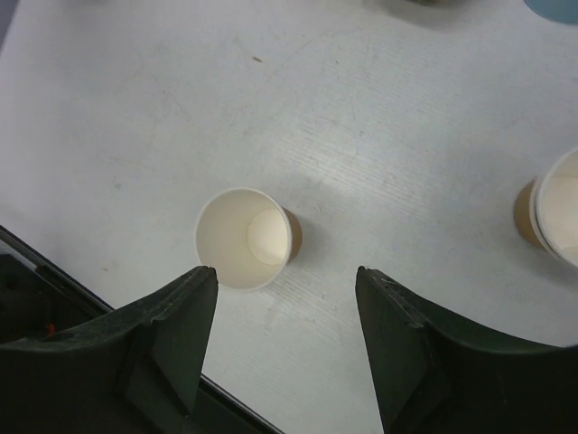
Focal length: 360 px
Test item: indicate whether the takeout coffee cup seen at (247, 237) is located left or right of the gripper. Answer: left
How far does the TCP still need to travel forward to reach the level of the takeout coffee cup seen at (247, 237)? Answer: roughly 15.3cm
